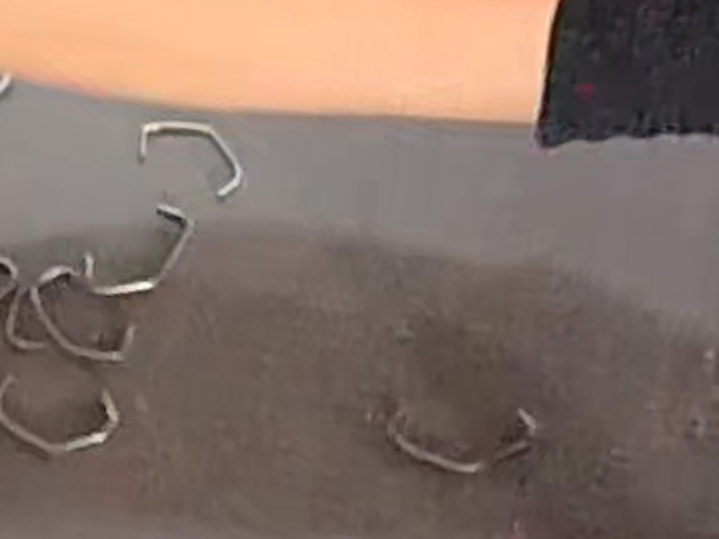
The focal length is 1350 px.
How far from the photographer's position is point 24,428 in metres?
0.36

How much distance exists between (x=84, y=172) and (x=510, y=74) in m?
0.14

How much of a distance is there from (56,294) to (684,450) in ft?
0.59

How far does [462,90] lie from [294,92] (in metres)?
0.04

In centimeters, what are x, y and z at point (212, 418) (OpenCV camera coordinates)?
(-4.1, 4.2, 37.7)

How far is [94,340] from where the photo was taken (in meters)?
0.38

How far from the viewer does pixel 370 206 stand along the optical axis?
1.340 feet

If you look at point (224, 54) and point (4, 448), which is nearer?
point (224, 54)

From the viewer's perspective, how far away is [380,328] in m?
0.40

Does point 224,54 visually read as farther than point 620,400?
No

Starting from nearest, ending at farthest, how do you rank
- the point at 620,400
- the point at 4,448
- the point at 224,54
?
the point at 224,54
the point at 4,448
the point at 620,400

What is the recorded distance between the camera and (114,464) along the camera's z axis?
0.36 meters

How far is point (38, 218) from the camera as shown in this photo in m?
0.39

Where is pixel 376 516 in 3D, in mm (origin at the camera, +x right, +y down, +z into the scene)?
(4, 68, 374)

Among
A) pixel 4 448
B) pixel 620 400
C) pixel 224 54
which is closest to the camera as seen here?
pixel 224 54

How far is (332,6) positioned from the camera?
30.5cm

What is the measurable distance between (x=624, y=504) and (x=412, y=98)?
0.14 m

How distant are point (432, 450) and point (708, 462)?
76mm

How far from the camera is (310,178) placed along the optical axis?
1.336 ft

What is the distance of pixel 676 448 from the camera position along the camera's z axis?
393 millimetres

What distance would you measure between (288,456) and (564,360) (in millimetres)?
85

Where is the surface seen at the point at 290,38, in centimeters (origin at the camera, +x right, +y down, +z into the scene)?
(-1.6, -5.2, 30.8)
